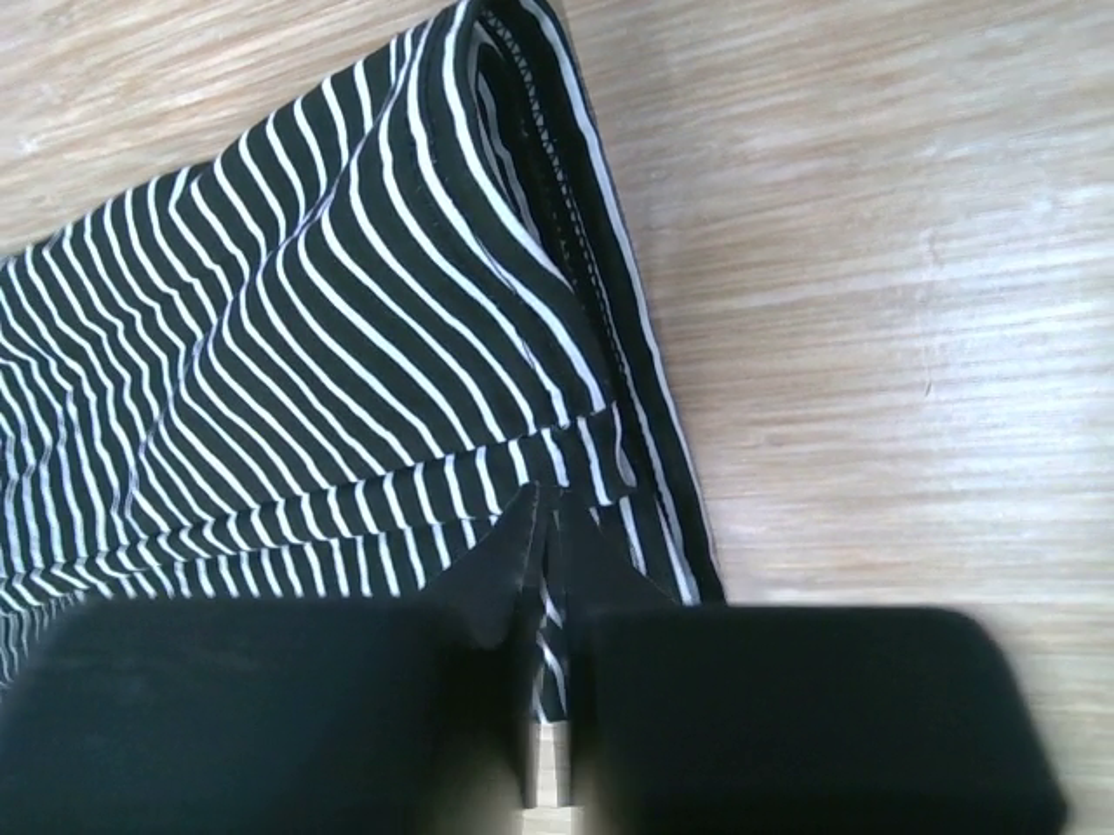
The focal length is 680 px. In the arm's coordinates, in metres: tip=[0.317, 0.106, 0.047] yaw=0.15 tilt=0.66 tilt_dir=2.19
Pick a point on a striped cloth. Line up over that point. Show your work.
Striped cloth: pixel (291, 366)
Where the gripper would land: (583, 458)
Gap right in the image ≈ -0.082 m
Gap up in the image ≈ 0.018 m
Image right, in the arm's axes = (cos(yaw), sin(yaw)) = (cos(0.15), sin(0.15)) = (0.989, 0.149)
Image up, in the arm's axes = (-sin(yaw), cos(yaw)) = (-0.149, 0.989)
Move = gap right × image right + gap up × image up = -0.082 × (0.989, 0.149) + 0.018 × (-0.149, 0.989) = (-0.084, 0.006) m
Target = tip + move = (0.317, 0.106) + (-0.084, 0.006) = (0.233, 0.112) m
Length of the move = √((-0.084)² + 0.006²) = 0.084 m
Lined up already (within 0.02 m)? 0.084 ≥ 0.02, so no
